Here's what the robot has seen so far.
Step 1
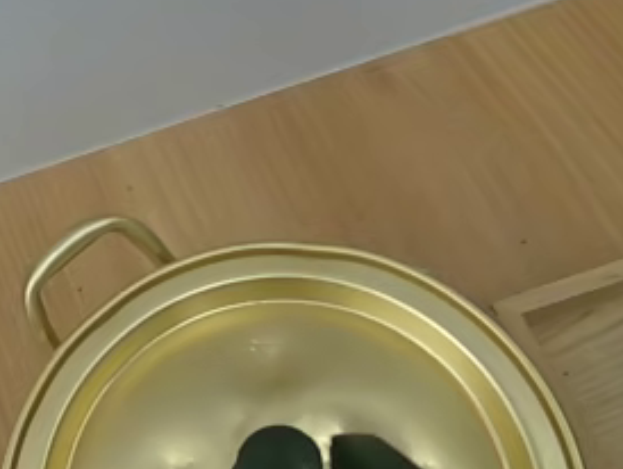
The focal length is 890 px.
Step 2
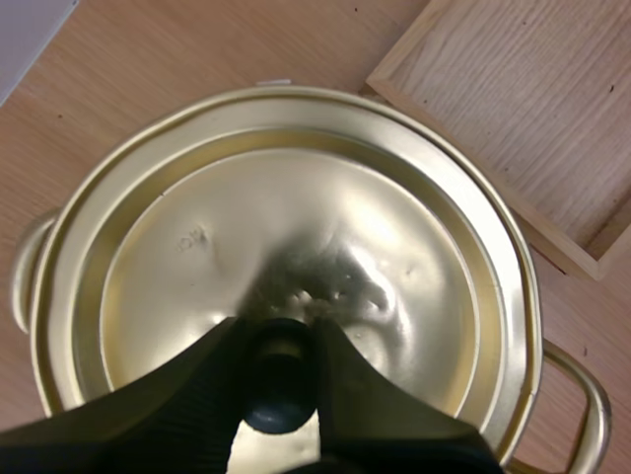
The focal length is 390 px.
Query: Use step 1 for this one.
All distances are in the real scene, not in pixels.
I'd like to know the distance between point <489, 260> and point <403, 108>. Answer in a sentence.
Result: My estimate is 88 mm.
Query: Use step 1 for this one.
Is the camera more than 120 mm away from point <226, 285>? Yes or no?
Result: Yes
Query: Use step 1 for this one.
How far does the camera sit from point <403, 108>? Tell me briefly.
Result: Close to 429 mm.
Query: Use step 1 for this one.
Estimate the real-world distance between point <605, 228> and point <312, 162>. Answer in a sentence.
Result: My estimate is 128 mm.
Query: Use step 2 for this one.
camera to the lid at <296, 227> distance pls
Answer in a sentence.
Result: The camera is 125 mm from the lid at <296, 227>.
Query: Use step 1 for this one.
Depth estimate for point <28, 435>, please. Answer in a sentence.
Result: That's 268 mm.
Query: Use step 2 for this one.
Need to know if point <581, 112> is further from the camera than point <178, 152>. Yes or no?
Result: Yes
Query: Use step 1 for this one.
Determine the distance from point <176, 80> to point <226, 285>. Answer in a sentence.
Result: I'd say 140 mm.
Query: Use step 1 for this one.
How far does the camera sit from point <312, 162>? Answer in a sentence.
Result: Point <312, 162> sits about 413 mm away.
